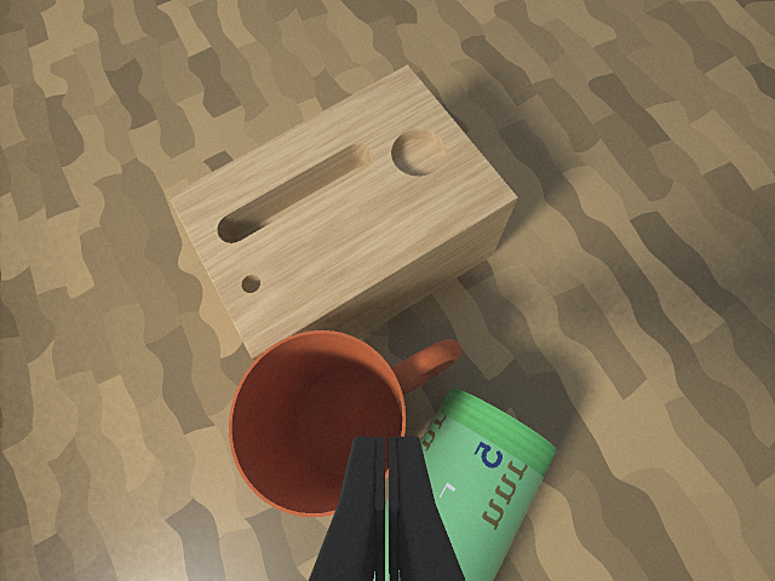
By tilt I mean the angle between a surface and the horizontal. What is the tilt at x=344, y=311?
90°

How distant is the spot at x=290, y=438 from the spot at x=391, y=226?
5 in

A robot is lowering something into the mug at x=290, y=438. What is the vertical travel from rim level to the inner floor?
4 in

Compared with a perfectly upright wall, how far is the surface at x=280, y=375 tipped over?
2°

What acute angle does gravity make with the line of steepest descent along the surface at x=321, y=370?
5°

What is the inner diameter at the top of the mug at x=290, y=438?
3 in

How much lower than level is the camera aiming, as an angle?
72°

